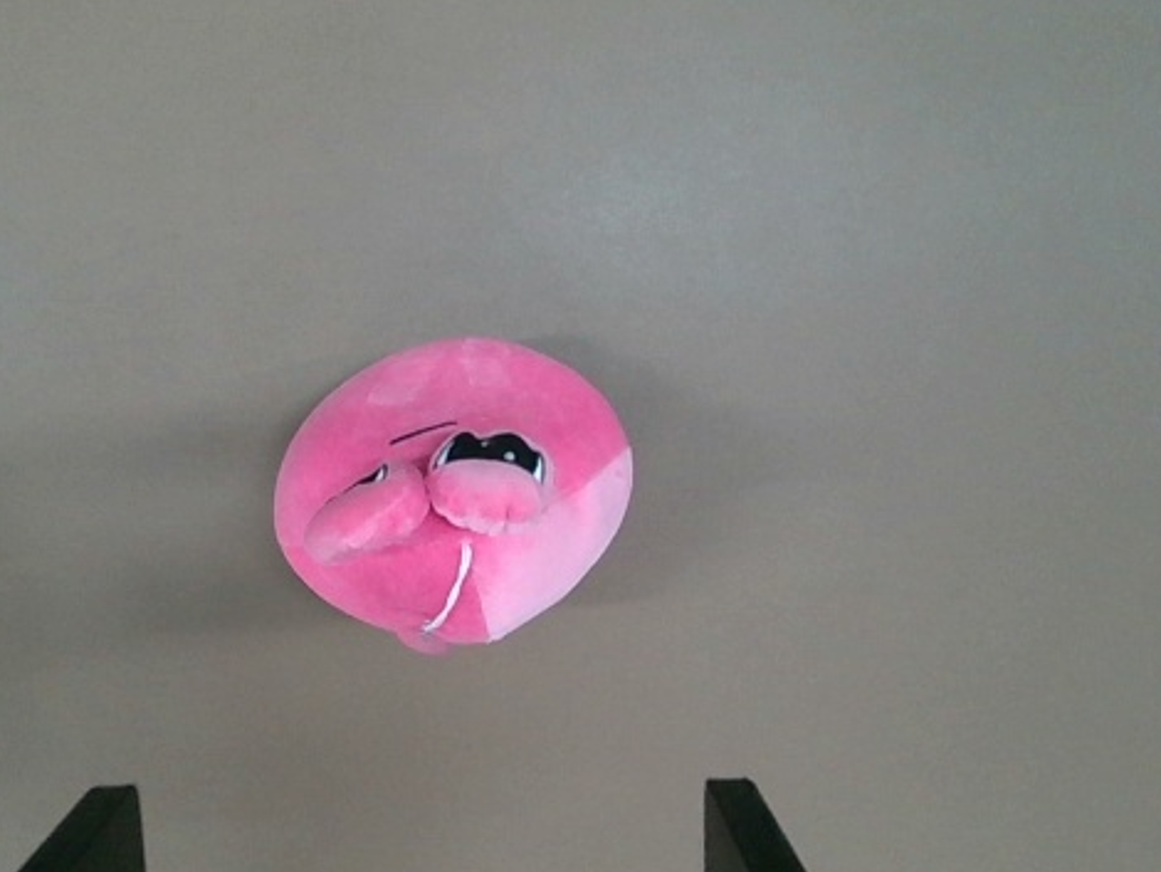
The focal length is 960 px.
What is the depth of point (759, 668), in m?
0.60
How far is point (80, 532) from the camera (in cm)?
60.2
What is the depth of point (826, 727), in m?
0.61
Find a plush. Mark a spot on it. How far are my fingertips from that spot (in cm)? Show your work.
Where the fingertips would meet: pixel (424, 799), depth ≈ 16.4 cm
Plush: pixel (450, 495), depth ≈ 40.9 cm
Ahead = object depth − fingertip depth = 40.9 − 16.4 = 24.5 cm
Right of the fingertips ≈ -0.5 cm
Down from the fingertips ≈ -4.1 cm
Straight-line distance = √(ahead² + right² + down²) = √(24.5² + (-0.5)² + (-4.1)²) = 24.8 cm
